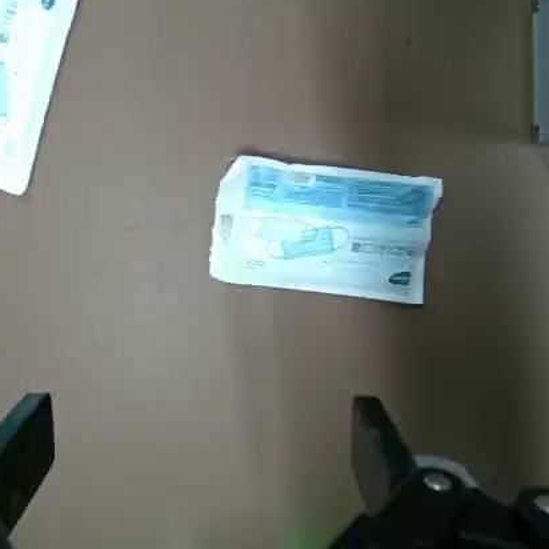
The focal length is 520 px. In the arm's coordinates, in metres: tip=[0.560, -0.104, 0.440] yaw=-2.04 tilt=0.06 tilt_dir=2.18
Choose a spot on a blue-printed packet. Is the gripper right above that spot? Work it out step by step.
Blue-printed packet: pixel (308, 228)
Going straight down, the gripper lands at: (243, 212)
Error right in the image: about 0.072 m
Error up in the image: about -0.017 m
Image right, in the arm's axes = (cos(yaw), sin(yaw)) = (cos(-2.04), sin(-2.04)) = (-0.452, -0.892)
Image up, in the arm's axes = (-sin(yaw), cos(yaw)) = (0.892, -0.452)
Move = error right * image right + error up * image up = 0.072 * (-0.452, -0.892) + (-0.017) * (0.892, -0.452) = (-0.048, -0.057) m
Target = tip + move = (0.560, -0.104) + (-0.048, -0.057) = (0.512, -0.161) m
Distance to move = sqrt((-0.048)^2 + (-0.057)^2) = 0.075 m
Lined up (within 0.02 m)? 0.075 >= 0.02, so no
